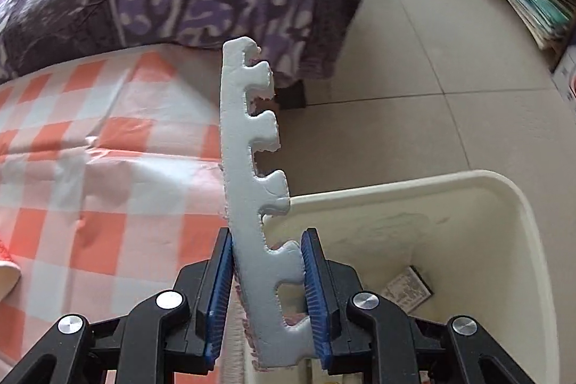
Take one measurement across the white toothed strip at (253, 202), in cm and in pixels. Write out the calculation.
Actual span ≈ 2.3 cm
Opposite edges: (227, 207), (289, 197)
Span in pixels = √((289 − 227)² + (207 − 197)²) = 63 px
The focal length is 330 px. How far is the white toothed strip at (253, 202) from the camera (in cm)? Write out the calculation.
Distance = focal length × actual span / span in pixels = 330 × 2.3 / 63 = 12.0 cm
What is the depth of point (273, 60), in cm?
39.5
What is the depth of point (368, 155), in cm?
54.0
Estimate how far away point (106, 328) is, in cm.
6.9
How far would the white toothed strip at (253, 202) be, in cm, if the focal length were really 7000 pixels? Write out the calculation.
Distance = focal length × actual span / span in pixels = 7000 × 2.3 / 63 = 255.6 cm
